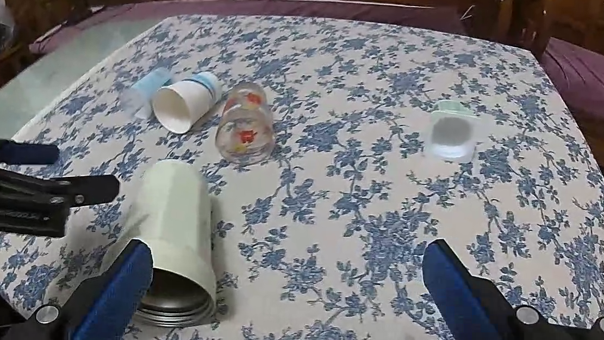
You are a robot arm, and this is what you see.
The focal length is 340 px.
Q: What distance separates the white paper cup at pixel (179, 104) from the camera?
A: 42.6 centimeters
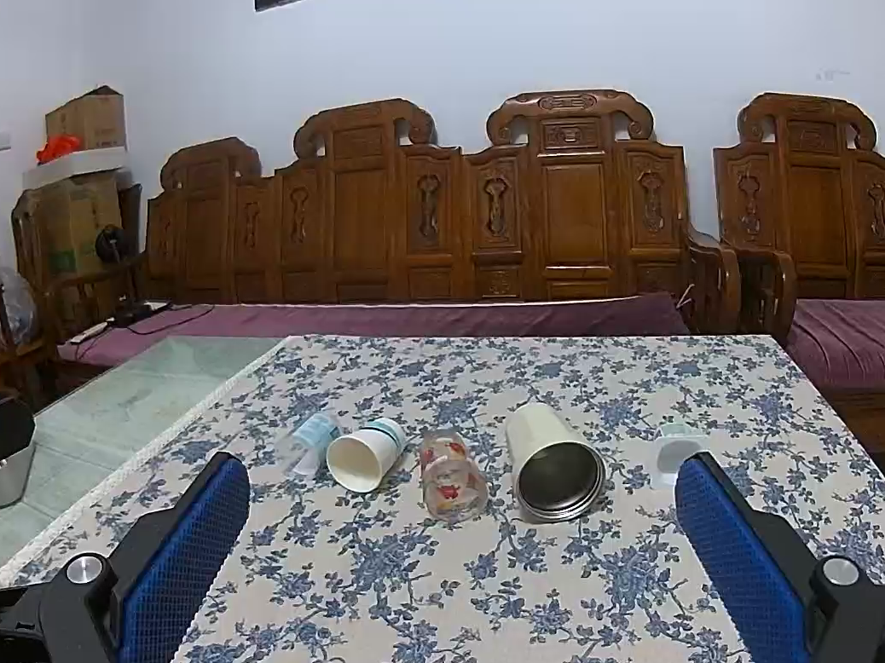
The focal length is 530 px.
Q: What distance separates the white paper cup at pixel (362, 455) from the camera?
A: 55.8 centimeters
